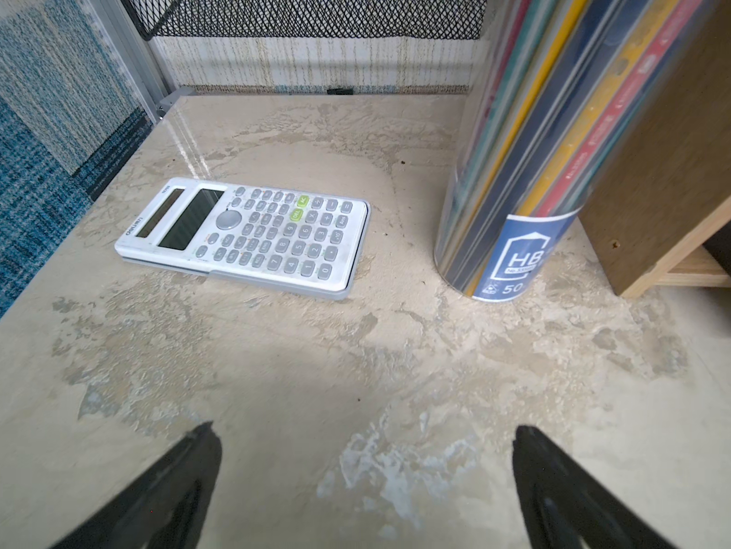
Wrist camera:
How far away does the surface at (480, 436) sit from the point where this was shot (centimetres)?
Close to 15.5 centimeters.
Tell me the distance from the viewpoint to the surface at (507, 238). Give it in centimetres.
I'd say 15.3 centimeters.
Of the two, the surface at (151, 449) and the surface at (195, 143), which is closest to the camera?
The surface at (151, 449) sits closer.
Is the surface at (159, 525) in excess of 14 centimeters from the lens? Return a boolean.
False
